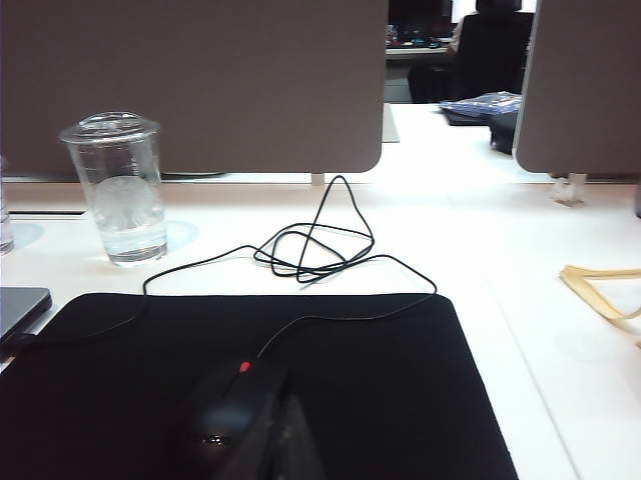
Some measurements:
The hand-frame displacement from the fingertips to the black mouse is 5.4 cm left, 14.9 cm down and 10.6 cm forward.
For the fingers to line up with the taller logo cup, the hand should shift 20.6 cm left.
Only counting the approach direction, the taller logo cup is forward of the fingertip plane by 34.9 cm.
